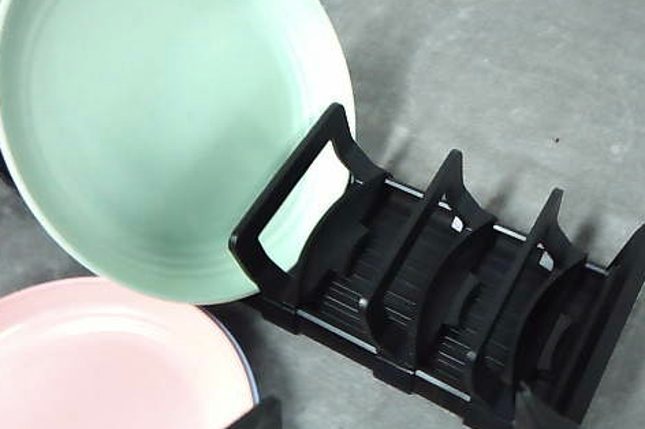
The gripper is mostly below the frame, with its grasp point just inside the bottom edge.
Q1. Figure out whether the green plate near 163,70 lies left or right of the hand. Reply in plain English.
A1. With the gripper as reference, the green plate near 163,70 sits to the left.

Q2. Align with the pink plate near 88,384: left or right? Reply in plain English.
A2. The side of the gripper that the pink plate near 88,384 is on is the left.

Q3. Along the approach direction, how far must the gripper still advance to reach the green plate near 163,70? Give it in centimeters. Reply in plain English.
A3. In the gripper's forward direction, the gap from the tips to the green plate near 163,70 measures 23.3 centimeters.

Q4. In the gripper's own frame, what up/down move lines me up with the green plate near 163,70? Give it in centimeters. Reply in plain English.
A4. For the arm to point straight at the green plate near 163,70, its up/down shift in the gripper's frame is 5.1 centimeters up.

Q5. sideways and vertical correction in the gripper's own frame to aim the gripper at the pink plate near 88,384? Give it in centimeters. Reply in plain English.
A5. The alignment correction needed for the pink plate near 88,384 in the tool frame is 17.4 centimeters left and 11.7 centimeters down.

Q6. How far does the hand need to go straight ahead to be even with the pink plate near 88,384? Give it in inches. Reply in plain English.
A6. Only counting the approach direction, the pink plate near 88,384 is forward of the fingertip plane by 7.8 inches.

